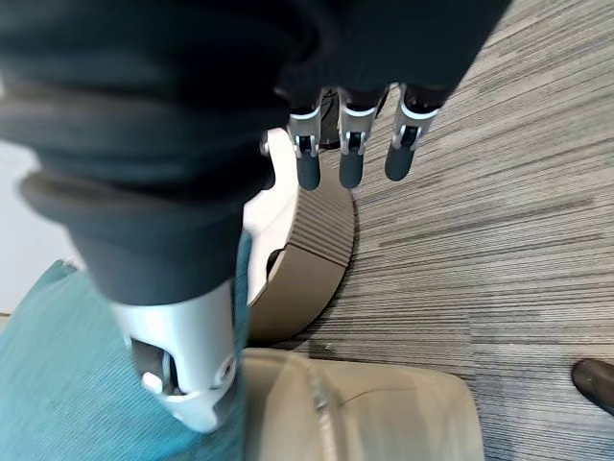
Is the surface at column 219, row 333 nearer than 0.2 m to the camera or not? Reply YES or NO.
YES

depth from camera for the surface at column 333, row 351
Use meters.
Approximately 0.807 m

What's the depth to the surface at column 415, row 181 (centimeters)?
Approximately 78.2 cm

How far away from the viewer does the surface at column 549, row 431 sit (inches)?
Approximately 19.4 in

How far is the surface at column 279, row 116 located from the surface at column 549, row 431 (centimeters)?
Approximately 68.9 cm

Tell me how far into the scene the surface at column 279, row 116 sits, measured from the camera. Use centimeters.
Approximately 6.4 cm

